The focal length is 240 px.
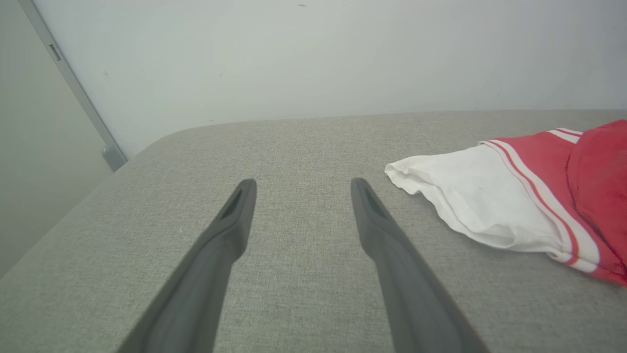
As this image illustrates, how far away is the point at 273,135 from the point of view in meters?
0.37

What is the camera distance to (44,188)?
52.4cm

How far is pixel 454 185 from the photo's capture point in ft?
0.70

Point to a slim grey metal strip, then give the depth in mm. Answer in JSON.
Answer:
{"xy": [78, 92], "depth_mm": 597}

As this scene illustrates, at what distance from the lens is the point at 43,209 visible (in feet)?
1.71

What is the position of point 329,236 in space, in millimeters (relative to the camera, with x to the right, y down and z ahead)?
(15, 55, 198)

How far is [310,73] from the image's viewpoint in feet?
1.74

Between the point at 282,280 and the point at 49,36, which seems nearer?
the point at 282,280

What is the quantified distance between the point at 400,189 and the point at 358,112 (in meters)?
0.37

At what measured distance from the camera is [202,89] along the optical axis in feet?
1.91

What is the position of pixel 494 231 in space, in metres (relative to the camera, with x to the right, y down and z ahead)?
(0.135, 0.045, 0.171)

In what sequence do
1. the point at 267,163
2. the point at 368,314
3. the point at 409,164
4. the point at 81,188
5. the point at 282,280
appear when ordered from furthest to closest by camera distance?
the point at 81,188
the point at 267,163
the point at 409,164
the point at 282,280
the point at 368,314

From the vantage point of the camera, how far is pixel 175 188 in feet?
0.93

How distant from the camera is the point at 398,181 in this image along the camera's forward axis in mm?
240

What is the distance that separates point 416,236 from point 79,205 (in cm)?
40.1

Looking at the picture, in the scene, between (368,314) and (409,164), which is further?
(409,164)

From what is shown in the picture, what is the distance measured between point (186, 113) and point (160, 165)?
343mm

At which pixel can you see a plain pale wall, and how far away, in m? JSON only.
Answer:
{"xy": [294, 59], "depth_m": 0.517}

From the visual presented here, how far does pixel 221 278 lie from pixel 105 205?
1.018 feet

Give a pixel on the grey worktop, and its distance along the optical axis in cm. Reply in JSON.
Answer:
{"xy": [294, 146], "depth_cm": 32.6}
